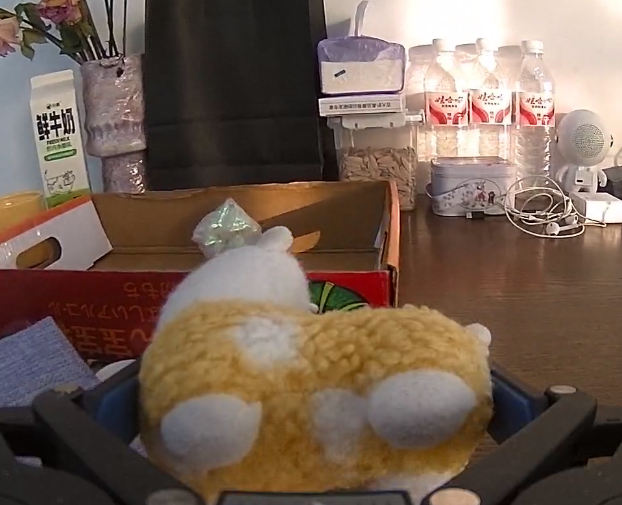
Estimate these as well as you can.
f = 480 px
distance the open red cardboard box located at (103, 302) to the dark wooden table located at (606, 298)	0.363 meters
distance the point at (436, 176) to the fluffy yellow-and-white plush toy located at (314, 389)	0.514 meters
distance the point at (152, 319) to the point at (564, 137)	0.587 meters
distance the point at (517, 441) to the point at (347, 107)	0.514 meters
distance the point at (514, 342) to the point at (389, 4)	0.539 meters
